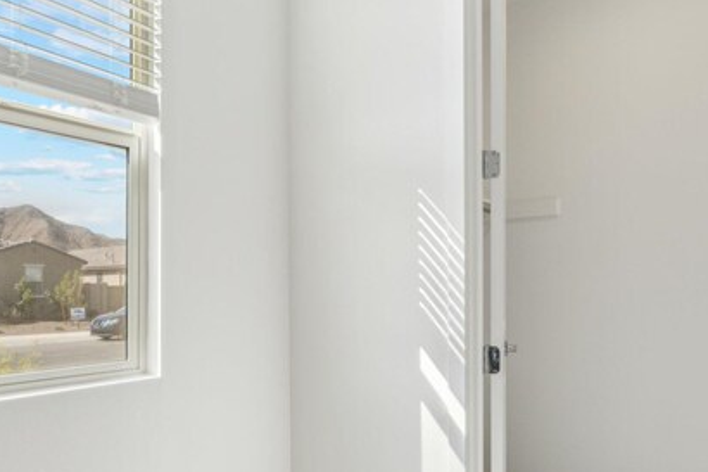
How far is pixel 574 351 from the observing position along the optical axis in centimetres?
294

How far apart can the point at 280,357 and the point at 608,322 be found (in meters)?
1.73

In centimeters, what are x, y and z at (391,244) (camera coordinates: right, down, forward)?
(12, 3, 192)

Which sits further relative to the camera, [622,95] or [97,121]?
[622,95]

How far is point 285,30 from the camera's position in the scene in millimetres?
2226

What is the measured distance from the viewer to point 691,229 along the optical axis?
8.83ft

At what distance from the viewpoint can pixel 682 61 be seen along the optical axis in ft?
9.11

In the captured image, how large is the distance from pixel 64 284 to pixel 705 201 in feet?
8.82

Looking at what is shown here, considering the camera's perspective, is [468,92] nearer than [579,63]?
Yes

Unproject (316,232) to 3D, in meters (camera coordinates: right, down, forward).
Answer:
(-0.15, -0.01, 2.10)

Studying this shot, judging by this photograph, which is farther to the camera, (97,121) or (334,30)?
(334,30)

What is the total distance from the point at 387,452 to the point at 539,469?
60.1 inches

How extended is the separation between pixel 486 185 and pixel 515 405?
155cm

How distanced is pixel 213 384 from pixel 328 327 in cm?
48

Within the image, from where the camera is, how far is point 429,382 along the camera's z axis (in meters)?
1.78

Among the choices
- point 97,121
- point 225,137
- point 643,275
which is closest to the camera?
point 97,121

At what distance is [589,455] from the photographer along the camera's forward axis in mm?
2837

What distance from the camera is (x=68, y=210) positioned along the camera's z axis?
1.53 m

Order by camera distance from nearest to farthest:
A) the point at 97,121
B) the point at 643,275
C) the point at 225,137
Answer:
the point at 97,121 → the point at 225,137 → the point at 643,275

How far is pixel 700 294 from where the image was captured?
2.64 m

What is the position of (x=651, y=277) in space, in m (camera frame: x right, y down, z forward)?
(1.40, 0.21, 2.76)

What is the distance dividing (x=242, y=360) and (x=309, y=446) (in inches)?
17.5

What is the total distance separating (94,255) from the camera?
1.58 m
